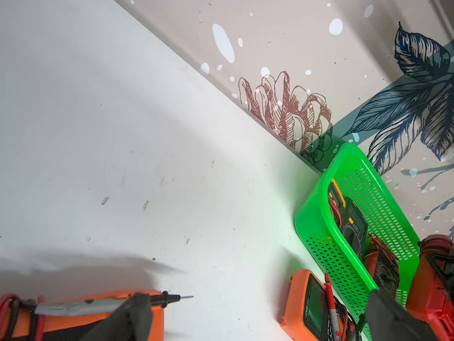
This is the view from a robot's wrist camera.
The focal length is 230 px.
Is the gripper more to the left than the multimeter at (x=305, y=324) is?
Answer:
Yes
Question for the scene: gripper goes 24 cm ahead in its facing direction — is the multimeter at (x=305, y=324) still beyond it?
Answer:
No
